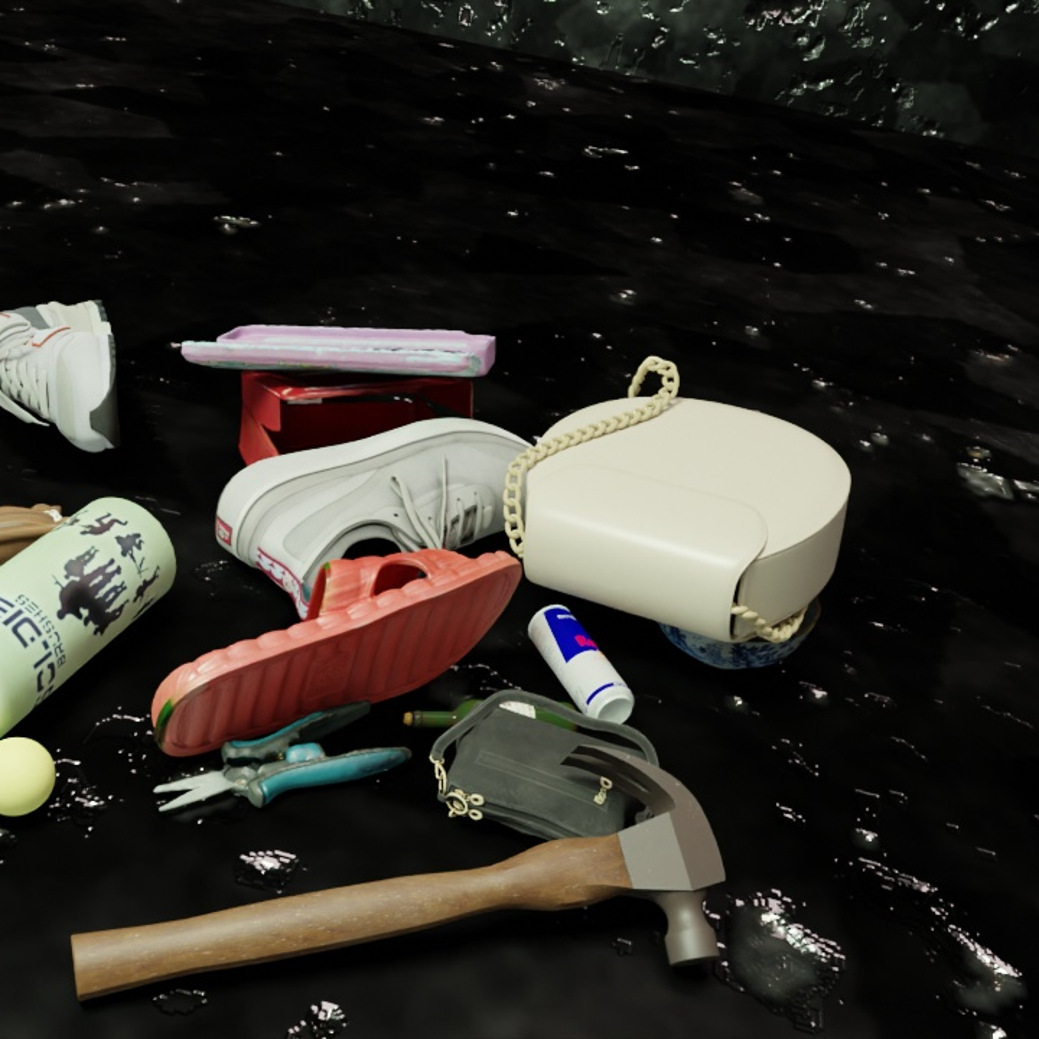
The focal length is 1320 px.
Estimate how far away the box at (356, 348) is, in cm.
98.8
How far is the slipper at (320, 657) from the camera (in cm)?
78.7
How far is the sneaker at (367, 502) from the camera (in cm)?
92.1
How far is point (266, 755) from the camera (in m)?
0.738
